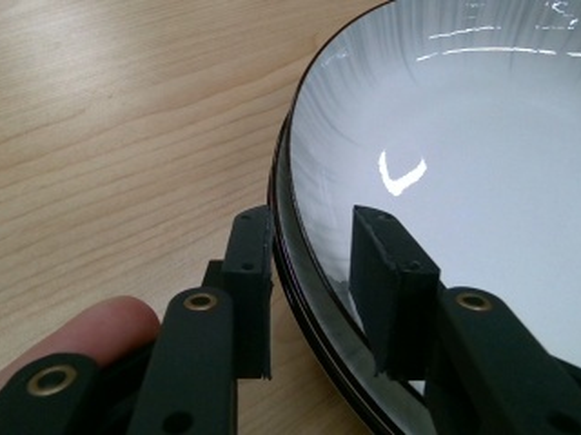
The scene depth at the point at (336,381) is 8.7 cm.
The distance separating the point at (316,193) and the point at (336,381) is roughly 6.3 cm.
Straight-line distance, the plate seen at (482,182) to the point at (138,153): 14.6 cm.
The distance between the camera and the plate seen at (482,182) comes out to 16.9 cm.
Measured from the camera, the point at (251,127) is 18.4 cm away.
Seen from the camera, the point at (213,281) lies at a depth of 7.9 cm.
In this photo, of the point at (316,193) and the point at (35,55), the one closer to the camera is the point at (316,193).
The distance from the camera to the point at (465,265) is 14.4 cm.
